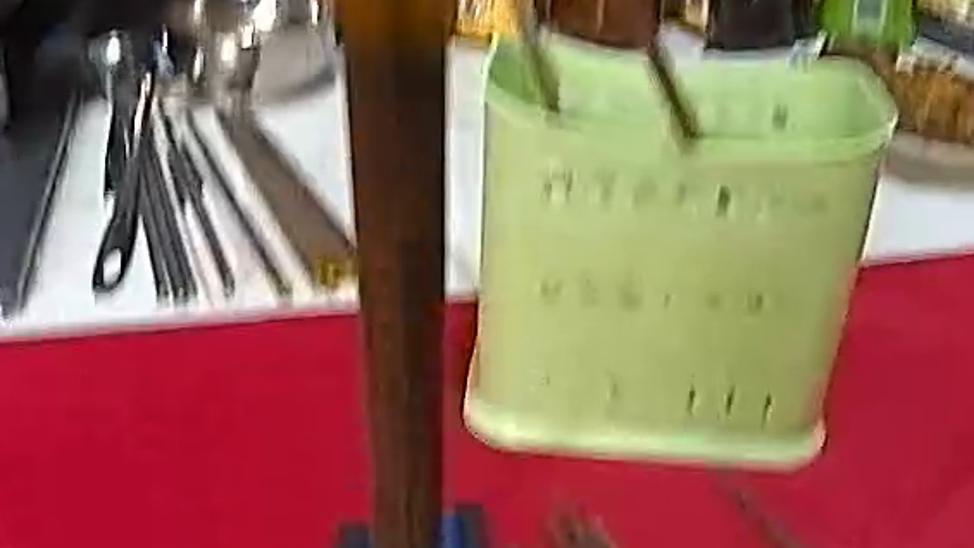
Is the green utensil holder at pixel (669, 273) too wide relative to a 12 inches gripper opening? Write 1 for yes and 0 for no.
0
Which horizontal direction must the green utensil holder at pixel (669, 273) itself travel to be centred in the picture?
Left.
